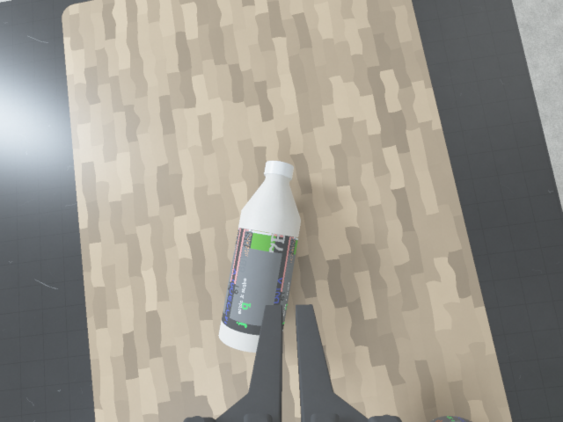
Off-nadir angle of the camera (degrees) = 6
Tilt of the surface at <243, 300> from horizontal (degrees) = 17
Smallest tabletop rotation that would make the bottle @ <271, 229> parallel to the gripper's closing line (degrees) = 79
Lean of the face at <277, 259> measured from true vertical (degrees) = 60
